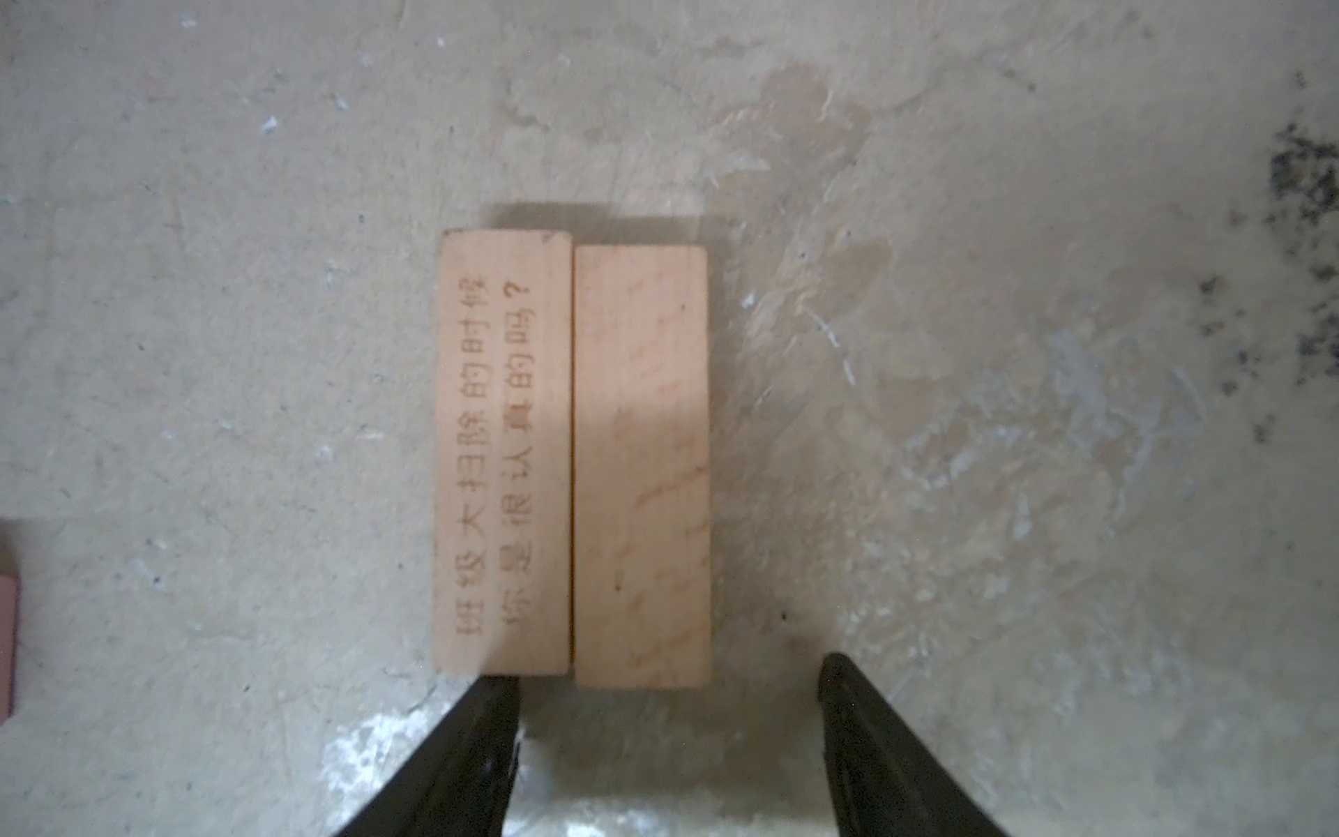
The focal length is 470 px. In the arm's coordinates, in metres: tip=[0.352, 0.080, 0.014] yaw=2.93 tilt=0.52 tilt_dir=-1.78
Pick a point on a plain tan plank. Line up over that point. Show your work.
Plain tan plank: pixel (639, 347)
Spot straight below the gripper: (662, 685)
Error right in the image: about -0.004 m
Error up in the image: about 0.062 m
Image right, in the arm's axes = (cos(yaw), sin(yaw)) = (cos(2.93), sin(2.93)) = (-0.978, 0.210)
Image up, in the arm's axes = (-sin(yaw), cos(yaw)) = (-0.210, -0.978)
Move = error right * image right + error up * image up = -0.004 * (-0.978, 0.210) + 0.062 * (-0.210, -0.978) = (-0.009, -0.061) m
New position = tip + move = (0.352, 0.080) + (-0.009, -0.061) = (0.343, 0.019) m
Length of the move = sqrt((-0.009)^2 + (-0.061)^2) = 0.062 m
Lined up before moving (within 0.02 m)? 0.062 >= 0.02, so no
